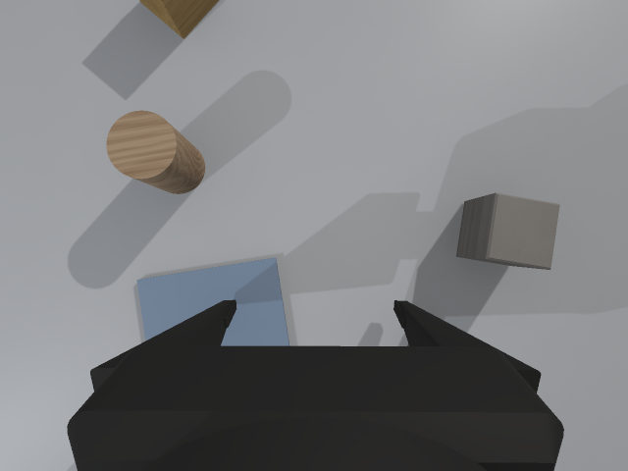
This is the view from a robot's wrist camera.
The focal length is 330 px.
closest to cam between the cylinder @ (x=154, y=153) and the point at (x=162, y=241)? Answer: The closer one is the cylinder @ (x=154, y=153).
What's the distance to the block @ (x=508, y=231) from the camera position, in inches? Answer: Around 5.3 inches.
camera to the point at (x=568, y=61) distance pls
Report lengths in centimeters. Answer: 16.5 centimeters, roughly.
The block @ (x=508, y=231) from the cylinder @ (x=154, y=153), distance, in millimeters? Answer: It comes to 141 millimeters.
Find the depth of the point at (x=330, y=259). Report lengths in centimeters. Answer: That's 15.8 centimeters.
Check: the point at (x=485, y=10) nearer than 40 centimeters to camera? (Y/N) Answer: Y
